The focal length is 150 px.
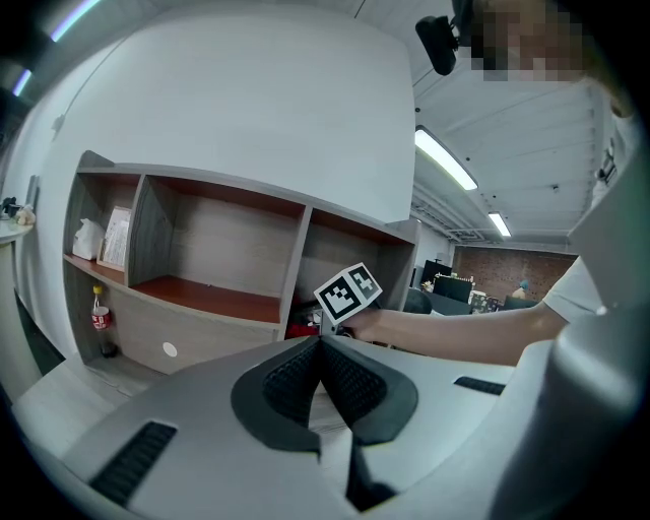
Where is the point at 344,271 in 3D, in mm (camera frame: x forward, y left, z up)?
(228, -31, -19)

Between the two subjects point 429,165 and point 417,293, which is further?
point 429,165

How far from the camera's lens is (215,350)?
320mm

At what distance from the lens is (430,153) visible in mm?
1224

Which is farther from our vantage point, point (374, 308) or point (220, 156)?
point (220, 156)

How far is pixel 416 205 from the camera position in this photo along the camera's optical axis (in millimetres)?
3366

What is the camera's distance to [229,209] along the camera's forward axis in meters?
0.315

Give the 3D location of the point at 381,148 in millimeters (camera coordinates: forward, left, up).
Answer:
(418, -187, 360)

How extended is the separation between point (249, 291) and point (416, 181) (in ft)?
10.555

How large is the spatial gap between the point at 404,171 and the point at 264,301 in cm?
59.2

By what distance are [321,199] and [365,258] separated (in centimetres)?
20.5

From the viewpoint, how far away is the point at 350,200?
40.2cm

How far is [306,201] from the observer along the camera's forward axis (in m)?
0.238

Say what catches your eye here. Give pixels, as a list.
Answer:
- small bottle (98, 320)

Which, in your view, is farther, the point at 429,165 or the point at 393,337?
the point at 429,165

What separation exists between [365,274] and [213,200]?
371 millimetres

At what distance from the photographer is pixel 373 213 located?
42.7 cm

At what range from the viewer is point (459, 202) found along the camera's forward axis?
2502 millimetres
